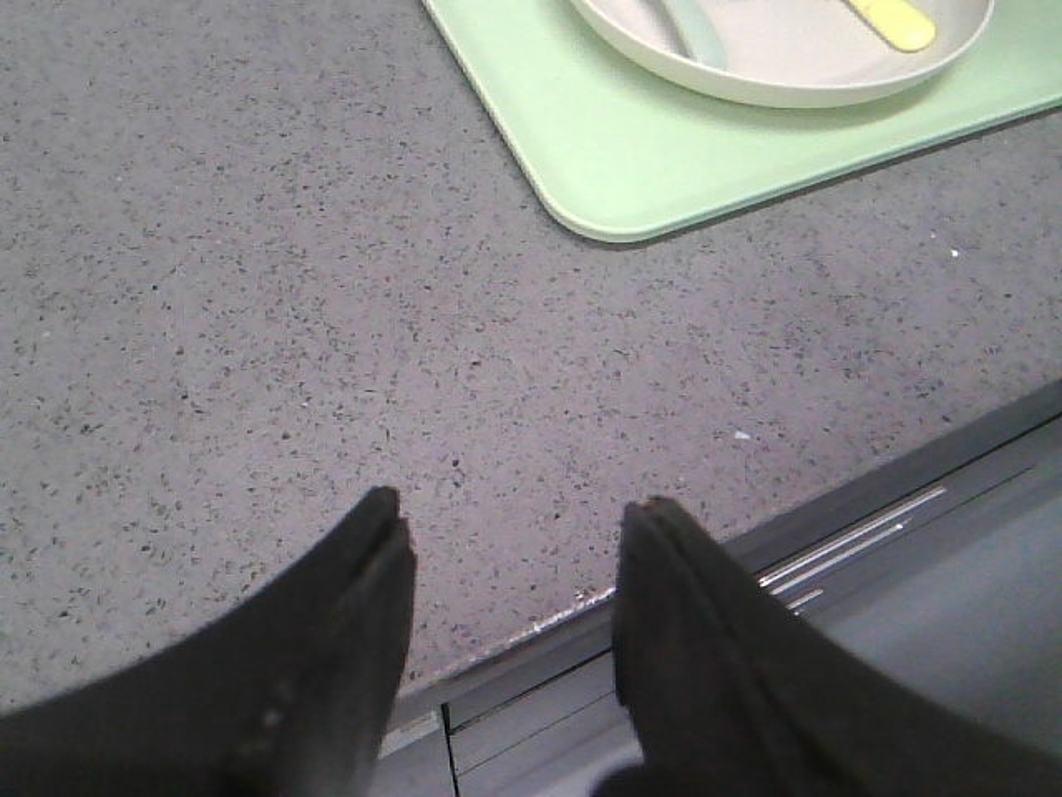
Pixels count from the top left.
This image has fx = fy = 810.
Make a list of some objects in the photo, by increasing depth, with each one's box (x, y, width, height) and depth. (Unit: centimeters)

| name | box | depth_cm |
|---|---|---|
| green cutting board | [423, 0, 639, 242] | 36.4 |
| white plate | [571, 0, 423, 108] | 40.2 |

